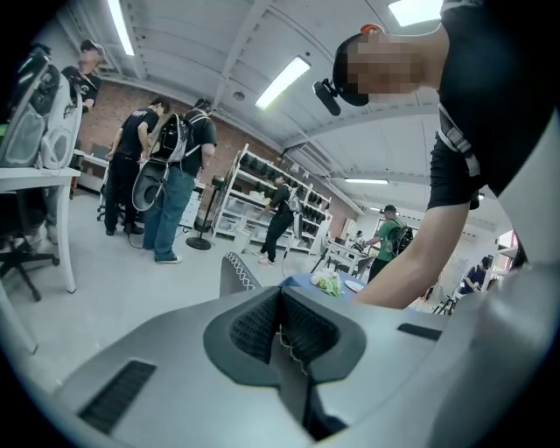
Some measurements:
A straight line from the surface at (311, 227) to the surface at (251, 164) would be 2.64 m long.
Straight-line distance, the surface at (189, 255) to the surface at (215, 155): 2.41 m.
In this image, the depth of the surface at (215, 155) is roughly 2.79 m.
Seen from the camera, the surface at (199, 286) lies at a depth of 1.13 m.
